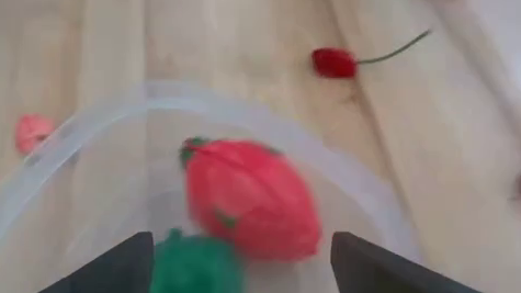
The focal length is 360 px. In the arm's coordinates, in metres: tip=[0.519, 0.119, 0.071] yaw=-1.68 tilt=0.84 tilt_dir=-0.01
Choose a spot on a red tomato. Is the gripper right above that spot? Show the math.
Red tomato: pixel (250, 198)
Going straight down, the gripper lands at: (253, 288)
Error right in the picture ~ 0.000 m
Error up in the picture ~ 0.026 m
Picture right, in the arm's axes = (cos(yaw), sin(yaw)) = (cos(-1.68), sin(-1.68)) = (-0.109, -0.994)
Picture up, in the arm's axes = (-sin(yaw), cos(yaw)) = (0.994, -0.109)
Move = error right * picture right + error up * picture up = 0.000 * (-0.109, -0.994) + 0.026 * (0.994, -0.109) = (0.026, -0.003) m
New position = tip + move = (0.519, 0.119) + (0.026, -0.003) = (0.545, 0.116) m
Length of the move = sqrt(0.026**2 + (-0.003)**2) = 0.026 m
Lined up (within 0.02 m)? 0.026 >= 0.02, so no
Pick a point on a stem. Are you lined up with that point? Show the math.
Stem: pixel (426, 33)
Going straight down, the gripper lands at: (253, 288)
Error right in the picture ~ 0.123 m
Error up in the picture ~ 0.164 m
Picture right, in the arm's axes = (cos(yaw), sin(yaw)) = (cos(-1.68), sin(-1.68)) = (-0.109, -0.994)
Picture up, in the arm's axes = (-sin(yaw), cos(yaw)) = (0.994, -0.109)
Move = error right * picture right + error up * picture up = 0.123 * (-0.109, -0.994) + 0.164 * (0.994, -0.109) = (0.150, -0.140) m
New position = tip + move = (0.519, 0.119) + (0.150, -0.140) = (0.669, -0.021) m
Length of the move = sqrt(0.150**2 + (-0.140)**2) = 0.205 m
Lined up (within 0.02 m)? 0.205 >= 0.02, so no
